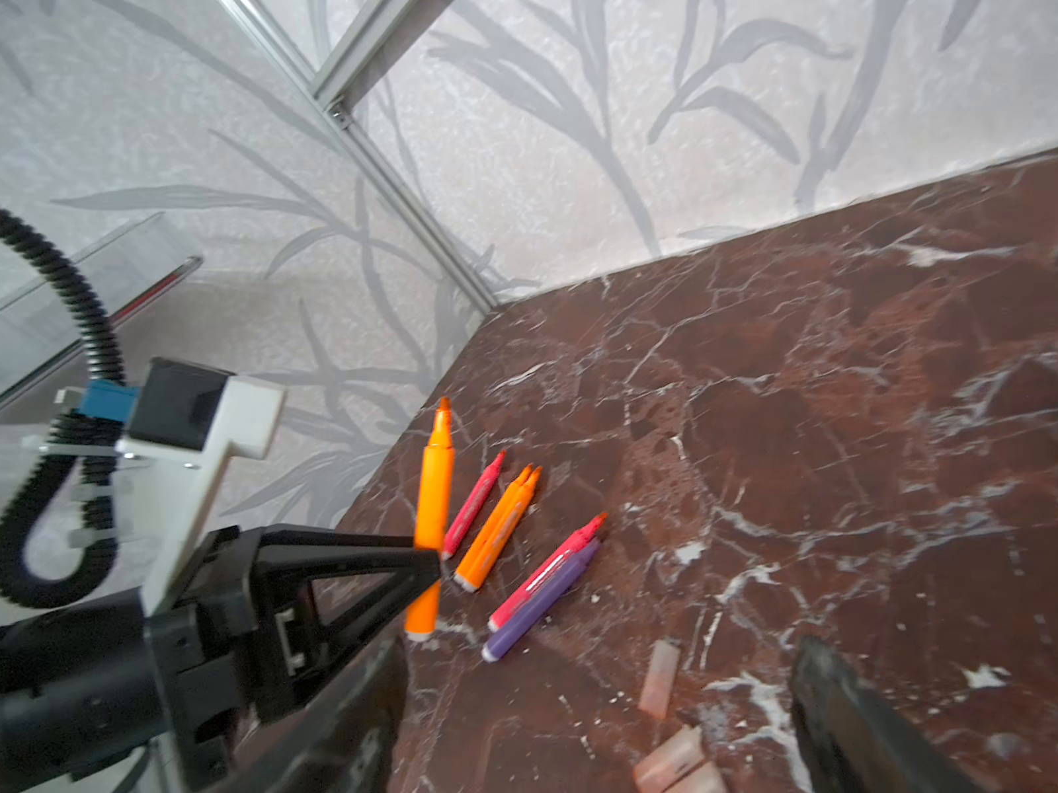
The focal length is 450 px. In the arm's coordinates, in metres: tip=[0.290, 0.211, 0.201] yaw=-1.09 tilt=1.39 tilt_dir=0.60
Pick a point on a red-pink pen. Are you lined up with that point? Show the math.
Red-pink pen: at (581, 538)
Going straight down, the gripper lands: below the picture
Offset right in the picture: about -0.114 m
Offset up in the picture: about 0.170 m
Picture right, in the arm's axes = (cos(yaw), sin(yaw)) = (cos(-1.09), sin(-1.09)) = (0.462, -0.887)
Picture up, in the arm's axes = (-sin(yaw), cos(yaw)) = (0.887, 0.462)
Move = offset right * picture right + offset up * picture up = -0.114 * (0.462, -0.887) + 0.170 * (0.887, 0.462) = (0.098, 0.180) m
Goal = tip + move = (0.290, 0.211) + (0.098, 0.180) = (0.388, 0.391) m
Distance to move = sqrt(0.098^2 + 0.180^2) = 0.205 m
Lined up (within 0.02 m)? 0.205 >= 0.02, so no
